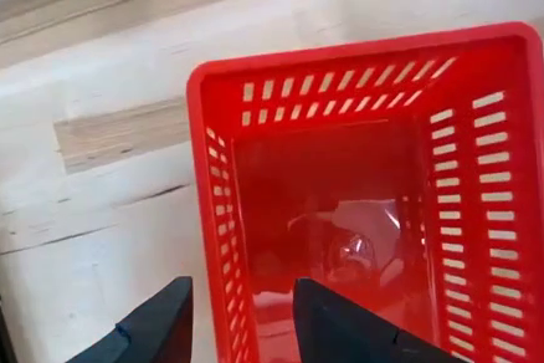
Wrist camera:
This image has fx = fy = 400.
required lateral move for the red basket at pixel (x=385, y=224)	Right.
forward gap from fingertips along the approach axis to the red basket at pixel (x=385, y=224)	8 cm.
